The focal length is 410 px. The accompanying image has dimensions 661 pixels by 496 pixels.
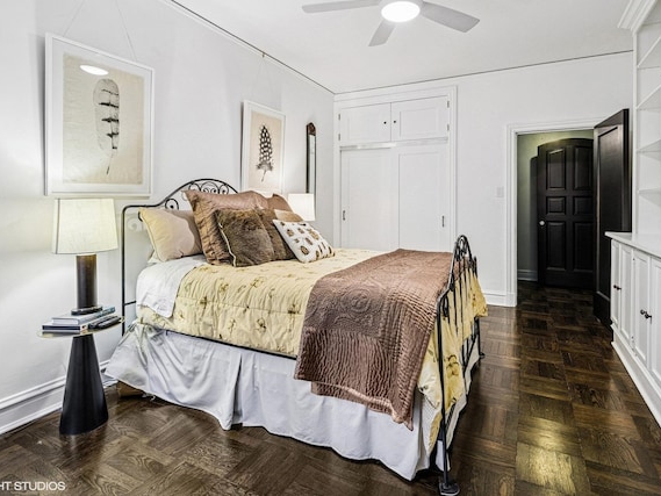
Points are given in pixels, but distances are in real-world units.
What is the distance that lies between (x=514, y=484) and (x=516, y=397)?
0.84 m

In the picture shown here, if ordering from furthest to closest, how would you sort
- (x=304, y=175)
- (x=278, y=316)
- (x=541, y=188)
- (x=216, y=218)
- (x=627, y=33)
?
(x=541, y=188) > (x=304, y=175) > (x=627, y=33) > (x=216, y=218) > (x=278, y=316)

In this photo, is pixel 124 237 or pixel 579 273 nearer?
pixel 124 237

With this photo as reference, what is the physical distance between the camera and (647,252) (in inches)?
92.2

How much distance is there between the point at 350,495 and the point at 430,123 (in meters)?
4.29

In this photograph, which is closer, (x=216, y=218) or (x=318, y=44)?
(x=216, y=218)

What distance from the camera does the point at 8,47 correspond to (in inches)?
84.6

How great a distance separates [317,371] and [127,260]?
1677 mm

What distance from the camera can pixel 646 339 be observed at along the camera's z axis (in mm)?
2427

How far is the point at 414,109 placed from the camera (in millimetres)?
5016

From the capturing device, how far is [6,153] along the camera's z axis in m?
2.16

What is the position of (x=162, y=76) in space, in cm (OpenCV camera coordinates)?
(-121, -124, 299)

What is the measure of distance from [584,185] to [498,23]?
3029 millimetres

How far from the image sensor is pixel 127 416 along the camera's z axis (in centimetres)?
230

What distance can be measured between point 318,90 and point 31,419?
429 cm

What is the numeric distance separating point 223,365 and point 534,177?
536cm

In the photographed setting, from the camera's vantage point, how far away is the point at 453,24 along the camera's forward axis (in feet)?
9.15

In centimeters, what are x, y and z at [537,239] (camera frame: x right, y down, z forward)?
(300, -12, 586)

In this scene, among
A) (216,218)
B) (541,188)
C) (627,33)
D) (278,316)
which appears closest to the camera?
(278,316)

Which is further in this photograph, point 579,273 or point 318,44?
point 579,273

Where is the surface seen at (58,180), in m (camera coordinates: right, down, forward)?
(-1.53, -0.38, 2.36)

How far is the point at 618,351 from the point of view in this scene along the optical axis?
3.11 metres

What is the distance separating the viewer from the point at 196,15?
322 cm
